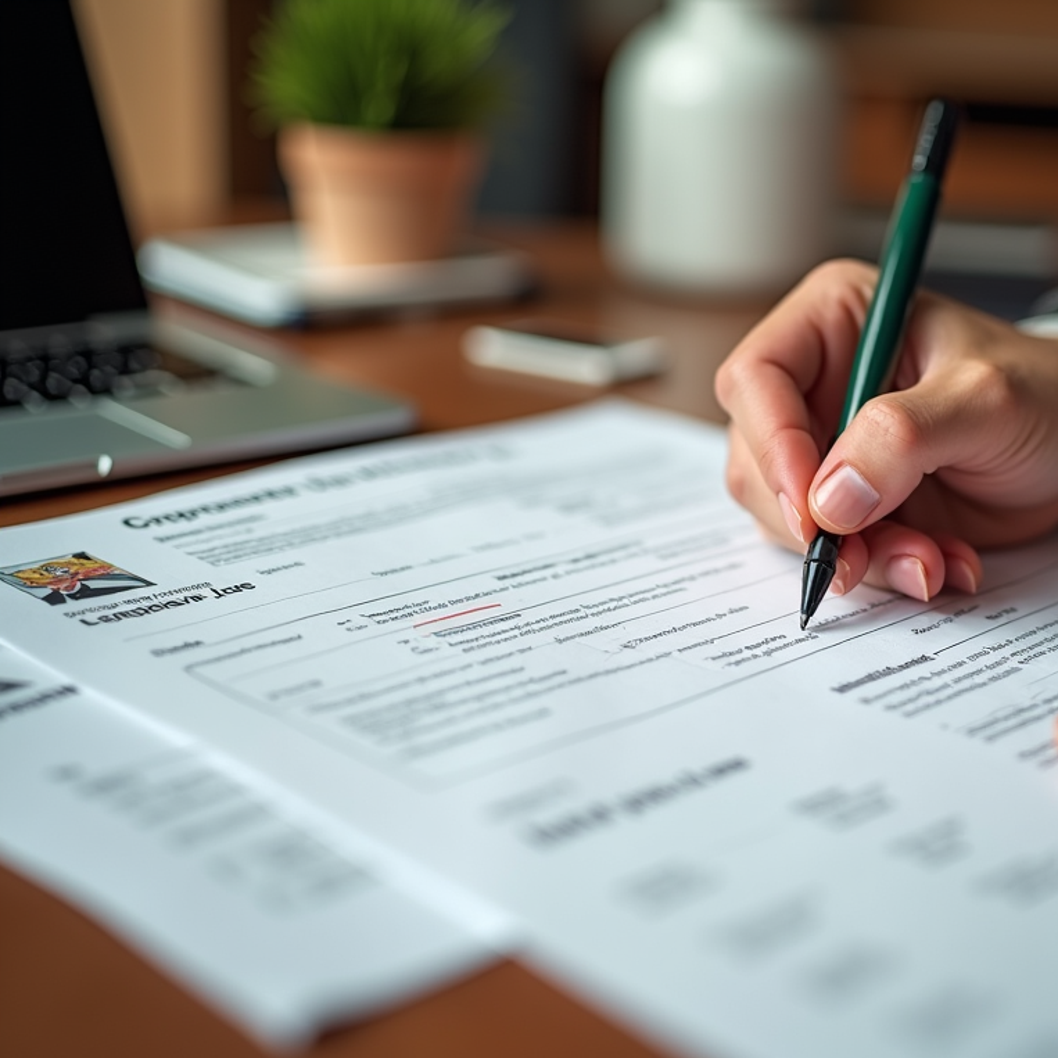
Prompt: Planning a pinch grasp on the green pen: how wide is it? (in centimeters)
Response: 1.2

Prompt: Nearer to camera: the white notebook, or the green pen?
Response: green pen

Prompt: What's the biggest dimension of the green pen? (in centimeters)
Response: 15.6

